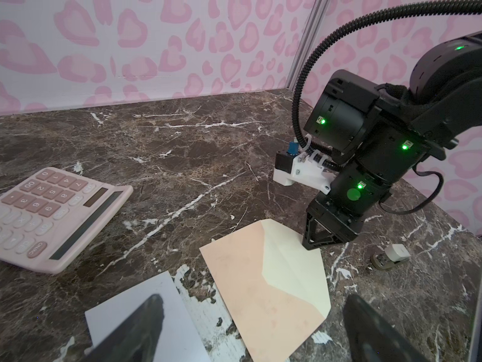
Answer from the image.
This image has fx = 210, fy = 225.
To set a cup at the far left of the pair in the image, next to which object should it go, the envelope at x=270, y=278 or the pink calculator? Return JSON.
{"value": "the pink calculator"}
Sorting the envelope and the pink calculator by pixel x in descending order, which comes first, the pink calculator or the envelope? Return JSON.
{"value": "the envelope"}
